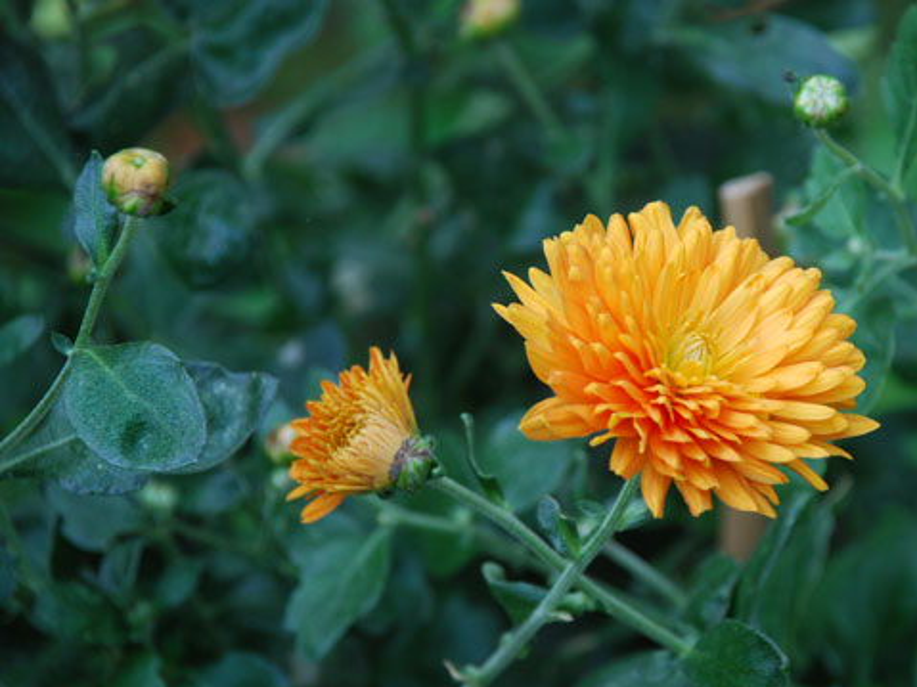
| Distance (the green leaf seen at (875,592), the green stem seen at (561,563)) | 11.7 centimetres |
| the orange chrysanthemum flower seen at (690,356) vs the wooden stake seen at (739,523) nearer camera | the orange chrysanthemum flower |
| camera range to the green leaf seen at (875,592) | 39.1 centimetres |
